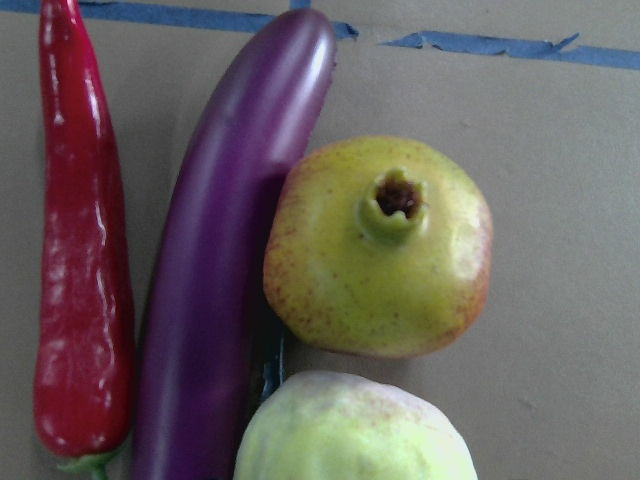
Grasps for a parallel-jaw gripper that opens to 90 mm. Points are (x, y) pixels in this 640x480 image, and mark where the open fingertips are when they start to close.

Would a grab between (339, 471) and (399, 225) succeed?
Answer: No

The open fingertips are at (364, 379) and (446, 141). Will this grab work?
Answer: Yes

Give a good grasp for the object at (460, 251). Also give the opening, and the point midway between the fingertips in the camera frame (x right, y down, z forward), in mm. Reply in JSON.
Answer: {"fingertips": [[237, 223], [519, 267]], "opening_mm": 90, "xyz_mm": [19, 2, 144]}

